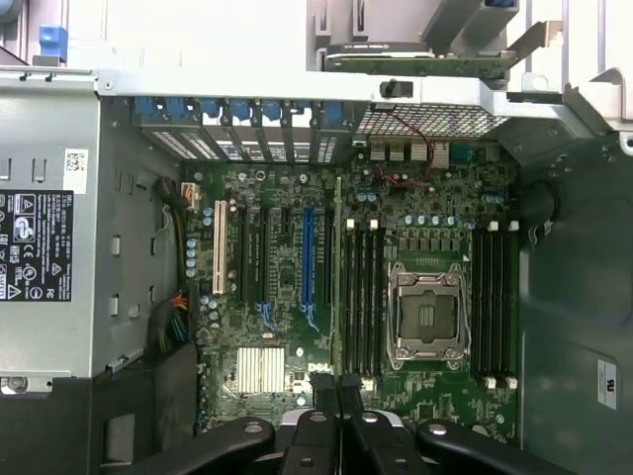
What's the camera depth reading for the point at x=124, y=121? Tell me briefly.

Somewhere near 0.253 metres.

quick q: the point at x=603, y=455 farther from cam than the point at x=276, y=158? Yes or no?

no

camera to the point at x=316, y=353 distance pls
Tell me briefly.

Around 0.370 metres.

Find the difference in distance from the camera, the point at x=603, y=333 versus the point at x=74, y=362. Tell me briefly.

0.049 metres farther.

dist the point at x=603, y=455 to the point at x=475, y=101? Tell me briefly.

Close to 0.254 metres.

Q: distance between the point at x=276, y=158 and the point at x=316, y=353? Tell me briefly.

Roughly 0.186 metres.

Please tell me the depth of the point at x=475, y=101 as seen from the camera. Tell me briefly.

Approximately 0.228 metres.

